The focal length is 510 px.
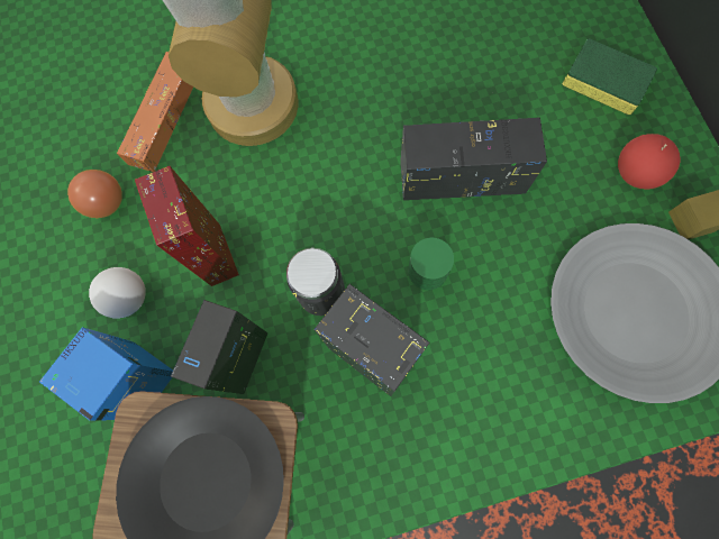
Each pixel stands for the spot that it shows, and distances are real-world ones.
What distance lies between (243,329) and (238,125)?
0.317m

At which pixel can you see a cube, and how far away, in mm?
[697, 216], 650 mm

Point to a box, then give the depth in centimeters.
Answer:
(155,118), 73.0 centimeters

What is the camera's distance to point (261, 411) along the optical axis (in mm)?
512

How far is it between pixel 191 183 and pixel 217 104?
4.70 inches

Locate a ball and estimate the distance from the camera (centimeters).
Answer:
[94,193], 67.4 centimeters

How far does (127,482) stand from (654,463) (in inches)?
48.08

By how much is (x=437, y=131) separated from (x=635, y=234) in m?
0.298

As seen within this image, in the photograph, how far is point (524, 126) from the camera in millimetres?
636

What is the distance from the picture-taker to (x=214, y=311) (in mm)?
528

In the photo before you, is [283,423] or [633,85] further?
[633,85]

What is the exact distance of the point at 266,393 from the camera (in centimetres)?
65.4

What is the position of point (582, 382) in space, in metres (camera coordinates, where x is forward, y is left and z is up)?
(0.642, -0.283, -0.143)

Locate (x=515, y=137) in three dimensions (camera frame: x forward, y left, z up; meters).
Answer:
(0.632, -0.194, 0.165)

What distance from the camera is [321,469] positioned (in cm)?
62.6

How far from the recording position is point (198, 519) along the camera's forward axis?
483mm

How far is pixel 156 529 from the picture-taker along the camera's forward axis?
1.561ft

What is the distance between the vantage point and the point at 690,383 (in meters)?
0.619

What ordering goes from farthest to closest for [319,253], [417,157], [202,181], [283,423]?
[202,181] > [417,157] > [319,253] > [283,423]

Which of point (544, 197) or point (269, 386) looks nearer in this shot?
point (269, 386)
